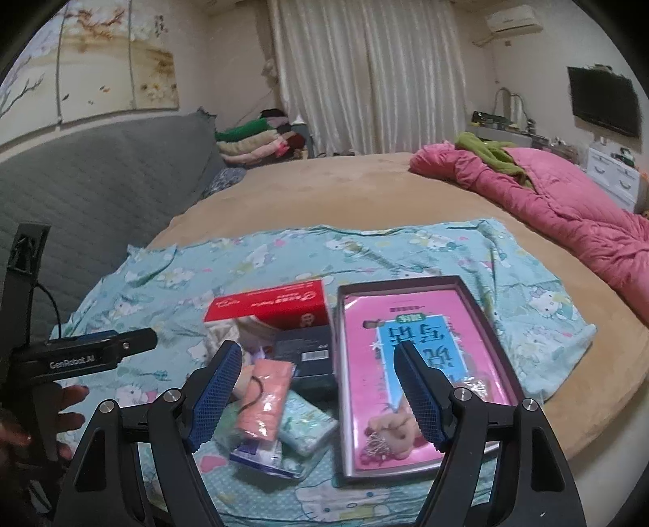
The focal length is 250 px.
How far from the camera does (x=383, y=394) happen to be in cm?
28.1

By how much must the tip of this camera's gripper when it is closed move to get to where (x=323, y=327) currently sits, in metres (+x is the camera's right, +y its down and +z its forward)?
(0.004, 0.025, 0.180)

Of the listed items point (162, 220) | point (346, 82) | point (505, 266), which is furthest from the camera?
point (346, 82)

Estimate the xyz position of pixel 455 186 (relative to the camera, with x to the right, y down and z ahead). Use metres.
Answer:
(0.579, -0.392, 0.911)

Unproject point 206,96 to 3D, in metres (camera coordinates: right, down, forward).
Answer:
(-1.144, -1.828, 1.846)

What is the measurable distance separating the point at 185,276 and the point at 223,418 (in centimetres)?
46.0

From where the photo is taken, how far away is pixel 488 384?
8.63 inches

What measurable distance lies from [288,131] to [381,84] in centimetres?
121.0

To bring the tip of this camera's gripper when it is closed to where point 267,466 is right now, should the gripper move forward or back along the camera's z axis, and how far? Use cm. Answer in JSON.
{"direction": "forward", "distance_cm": 5.1}

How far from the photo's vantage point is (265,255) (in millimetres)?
619

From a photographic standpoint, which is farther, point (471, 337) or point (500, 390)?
point (471, 337)

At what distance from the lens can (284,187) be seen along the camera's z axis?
1.108m

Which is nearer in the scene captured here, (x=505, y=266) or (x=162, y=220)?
(x=505, y=266)

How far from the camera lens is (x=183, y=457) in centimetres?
4.7

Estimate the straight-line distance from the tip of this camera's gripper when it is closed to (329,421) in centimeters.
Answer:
15.1

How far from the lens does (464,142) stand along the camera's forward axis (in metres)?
0.863

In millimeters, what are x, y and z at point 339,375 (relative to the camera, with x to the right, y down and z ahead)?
(23, 117, 283)

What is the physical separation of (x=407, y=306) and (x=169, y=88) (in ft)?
6.858

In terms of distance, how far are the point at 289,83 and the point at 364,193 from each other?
2212mm

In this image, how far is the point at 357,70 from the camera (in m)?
2.033

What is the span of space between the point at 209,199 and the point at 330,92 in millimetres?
2033

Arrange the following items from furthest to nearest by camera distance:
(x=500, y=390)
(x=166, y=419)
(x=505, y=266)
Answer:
(x=505, y=266) → (x=500, y=390) → (x=166, y=419)

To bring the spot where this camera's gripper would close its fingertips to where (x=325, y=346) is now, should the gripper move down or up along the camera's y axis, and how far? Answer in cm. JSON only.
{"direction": "down", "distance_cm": 4.4}

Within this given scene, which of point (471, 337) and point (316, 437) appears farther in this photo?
point (471, 337)

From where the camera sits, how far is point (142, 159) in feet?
2.763

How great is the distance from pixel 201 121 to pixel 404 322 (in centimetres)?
189.9

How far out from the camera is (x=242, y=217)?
85.6 cm
